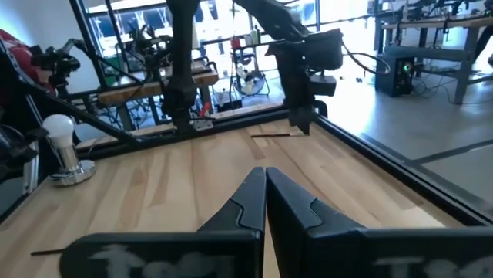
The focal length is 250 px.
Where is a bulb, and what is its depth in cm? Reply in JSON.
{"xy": [58, 126], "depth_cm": 54.5}
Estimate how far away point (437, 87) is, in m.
3.214
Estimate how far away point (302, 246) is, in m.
0.063
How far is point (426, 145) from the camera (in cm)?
207.1
